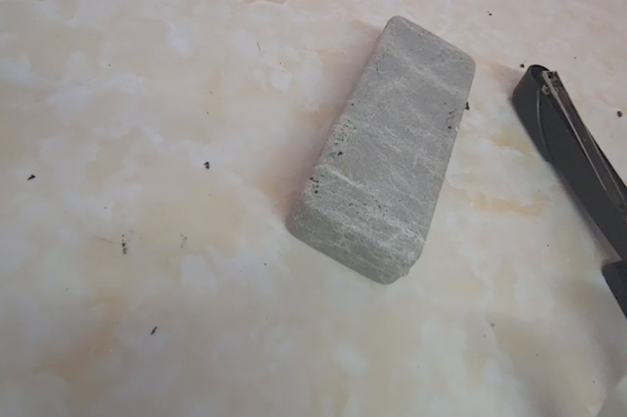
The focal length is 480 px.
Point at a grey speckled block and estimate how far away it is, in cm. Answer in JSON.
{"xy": [363, 211], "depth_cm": 23.3}
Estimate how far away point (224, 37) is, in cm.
31.3
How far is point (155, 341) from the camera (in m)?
0.209
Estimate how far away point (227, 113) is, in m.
0.282
